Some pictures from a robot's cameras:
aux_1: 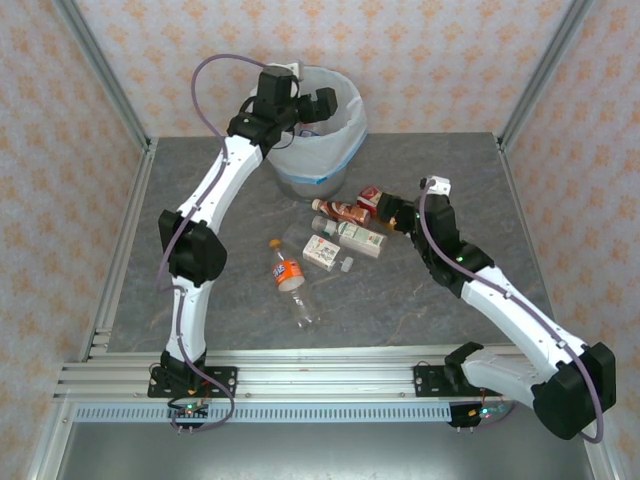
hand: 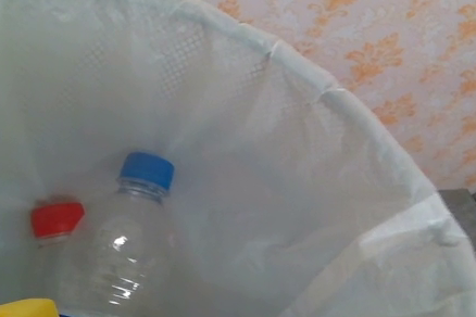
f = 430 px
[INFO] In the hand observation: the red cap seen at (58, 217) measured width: 22 mm
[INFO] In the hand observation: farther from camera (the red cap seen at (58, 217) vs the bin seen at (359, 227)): the red cap
